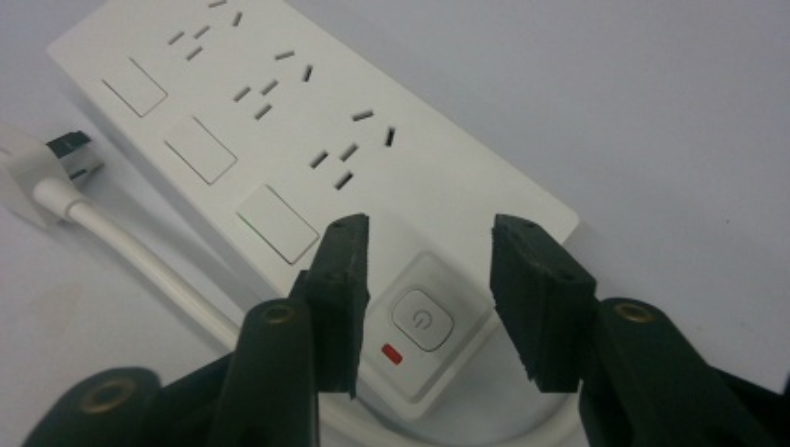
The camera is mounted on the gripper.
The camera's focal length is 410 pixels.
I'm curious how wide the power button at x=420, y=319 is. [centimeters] 1.8
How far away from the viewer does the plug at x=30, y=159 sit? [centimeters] 14.6
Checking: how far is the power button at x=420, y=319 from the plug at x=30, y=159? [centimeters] 15.1
